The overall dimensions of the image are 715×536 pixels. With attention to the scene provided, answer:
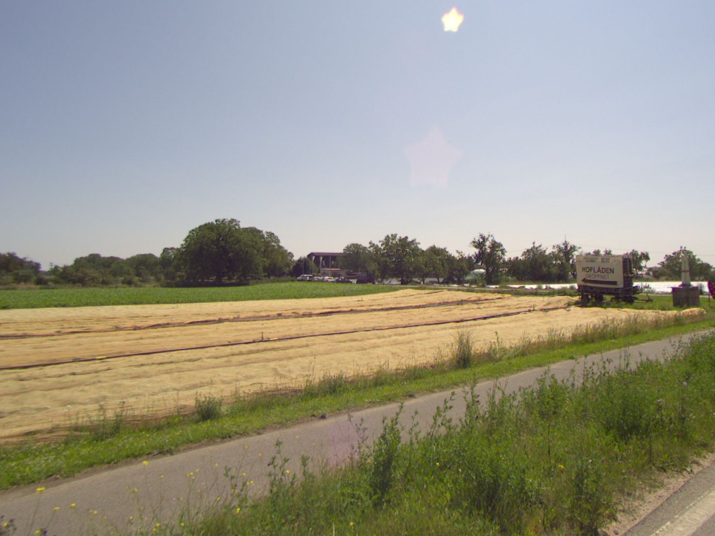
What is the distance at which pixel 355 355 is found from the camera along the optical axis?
15082 millimetres

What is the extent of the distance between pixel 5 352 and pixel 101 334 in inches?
209

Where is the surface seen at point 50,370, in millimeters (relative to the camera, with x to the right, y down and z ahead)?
(-7856, 2511, 13874)

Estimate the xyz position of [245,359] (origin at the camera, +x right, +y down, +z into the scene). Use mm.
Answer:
(-3112, 2429, 15092)

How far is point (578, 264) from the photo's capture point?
36358 millimetres

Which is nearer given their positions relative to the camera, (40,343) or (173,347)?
(173,347)

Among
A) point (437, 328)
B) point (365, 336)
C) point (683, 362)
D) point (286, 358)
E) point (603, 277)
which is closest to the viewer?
point (683, 362)

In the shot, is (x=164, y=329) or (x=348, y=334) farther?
(x=164, y=329)

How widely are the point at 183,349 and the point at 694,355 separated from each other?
14.5m

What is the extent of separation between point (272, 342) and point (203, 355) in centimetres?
330

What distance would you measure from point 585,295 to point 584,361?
86.2ft

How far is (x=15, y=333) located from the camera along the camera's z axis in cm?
2476

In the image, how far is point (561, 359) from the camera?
1204 centimetres

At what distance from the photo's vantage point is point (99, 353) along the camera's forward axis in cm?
1698

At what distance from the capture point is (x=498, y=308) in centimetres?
3396

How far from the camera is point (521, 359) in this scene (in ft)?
39.8

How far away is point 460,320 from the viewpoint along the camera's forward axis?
1078 inches

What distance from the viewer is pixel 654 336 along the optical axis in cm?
1522

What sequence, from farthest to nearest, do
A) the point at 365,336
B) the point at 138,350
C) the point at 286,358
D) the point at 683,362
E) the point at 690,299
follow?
the point at 690,299
the point at 365,336
the point at 138,350
the point at 286,358
the point at 683,362

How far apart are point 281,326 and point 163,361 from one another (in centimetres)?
1073

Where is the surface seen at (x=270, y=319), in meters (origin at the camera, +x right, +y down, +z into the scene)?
(-5.08, 2.86, 31.83)

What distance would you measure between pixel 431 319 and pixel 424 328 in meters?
4.38

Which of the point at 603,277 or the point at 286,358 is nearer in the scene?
the point at 286,358
